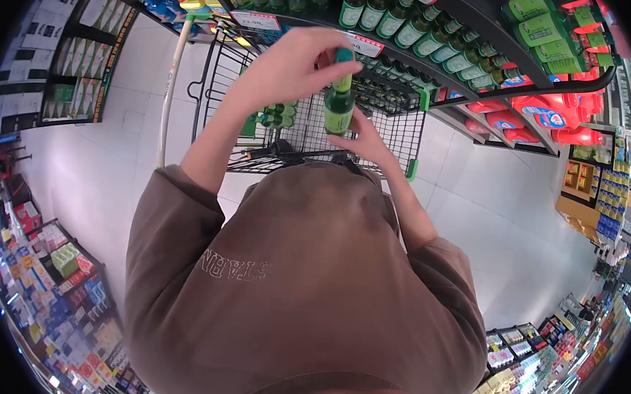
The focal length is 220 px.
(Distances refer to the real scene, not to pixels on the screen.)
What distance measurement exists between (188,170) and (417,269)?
1.265 ft

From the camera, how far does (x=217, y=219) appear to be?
30.4 cm

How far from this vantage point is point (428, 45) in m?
0.389

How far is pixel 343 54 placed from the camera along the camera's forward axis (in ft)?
0.706

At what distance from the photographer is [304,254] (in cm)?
26.5

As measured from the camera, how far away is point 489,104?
2.310 feet

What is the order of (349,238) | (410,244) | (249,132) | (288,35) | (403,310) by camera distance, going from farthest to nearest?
(249,132), (410,244), (349,238), (403,310), (288,35)

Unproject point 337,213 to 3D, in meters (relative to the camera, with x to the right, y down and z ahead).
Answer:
(0.037, 0.028, 0.363)

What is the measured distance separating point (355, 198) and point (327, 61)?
10.06 inches

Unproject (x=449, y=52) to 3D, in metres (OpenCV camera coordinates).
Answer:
(0.326, -0.350, 0.382)

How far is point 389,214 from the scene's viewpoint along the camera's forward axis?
44.4 centimetres

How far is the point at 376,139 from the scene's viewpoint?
1.350ft

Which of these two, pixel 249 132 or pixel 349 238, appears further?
pixel 249 132

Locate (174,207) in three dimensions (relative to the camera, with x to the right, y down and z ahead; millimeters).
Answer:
(-171, 14, 230)

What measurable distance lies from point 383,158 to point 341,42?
25.7 centimetres

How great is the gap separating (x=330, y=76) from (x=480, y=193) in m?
1.707

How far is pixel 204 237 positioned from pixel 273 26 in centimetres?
58.5

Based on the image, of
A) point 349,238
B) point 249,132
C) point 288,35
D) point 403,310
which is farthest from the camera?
point 249,132

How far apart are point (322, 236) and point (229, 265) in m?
0.131

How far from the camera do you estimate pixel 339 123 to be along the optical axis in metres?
0.368

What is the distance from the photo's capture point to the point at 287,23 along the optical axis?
1.710ft

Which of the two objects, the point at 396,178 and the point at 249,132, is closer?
the point at 396,178
